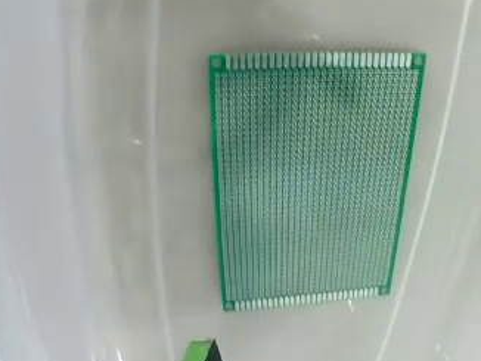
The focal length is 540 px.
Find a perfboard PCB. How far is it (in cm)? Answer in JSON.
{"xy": [317, 180], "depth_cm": 21.9}
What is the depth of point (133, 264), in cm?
22.1
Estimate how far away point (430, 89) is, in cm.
20.8
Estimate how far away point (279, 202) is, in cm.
22.0
